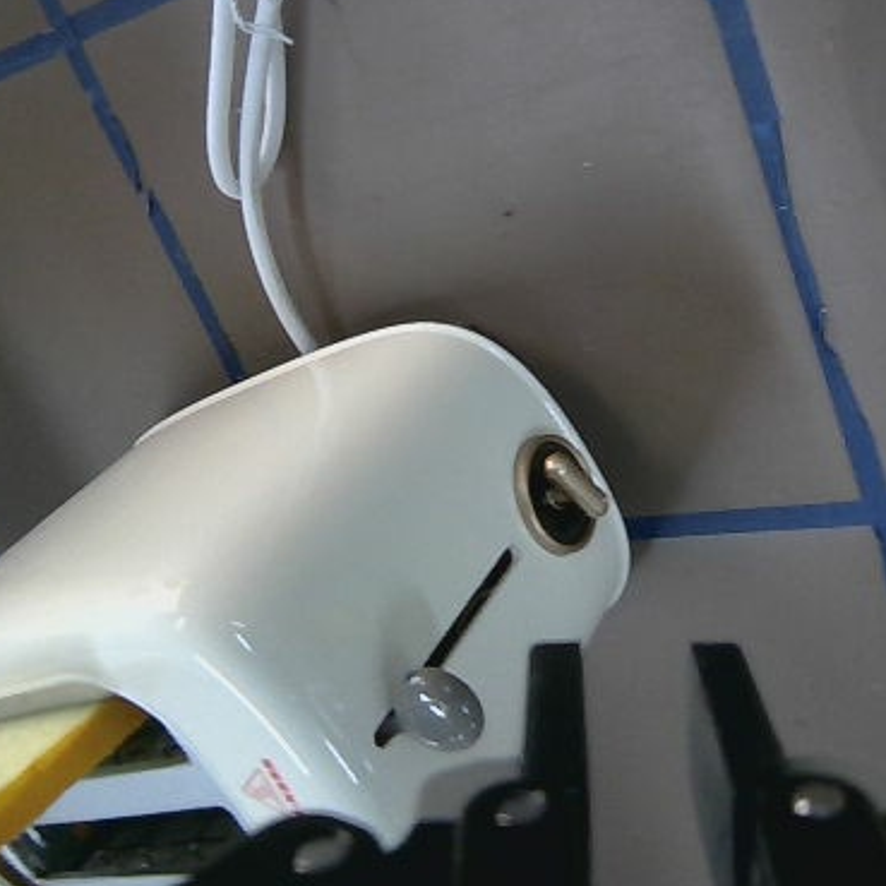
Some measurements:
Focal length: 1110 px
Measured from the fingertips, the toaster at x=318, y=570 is 15.3 centimetres away.
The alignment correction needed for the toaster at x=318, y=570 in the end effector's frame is 7.4 centimetres left and 2.2 centimetres down.
